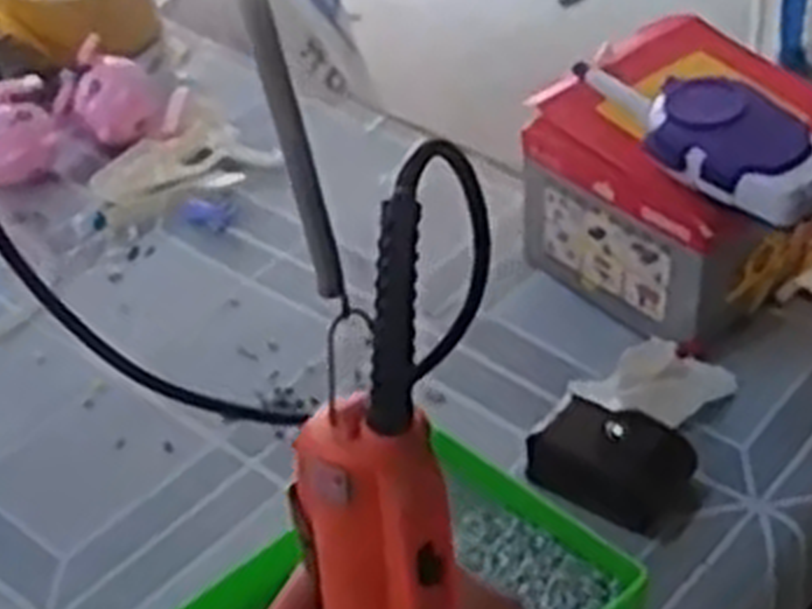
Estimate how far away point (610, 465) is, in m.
0.663
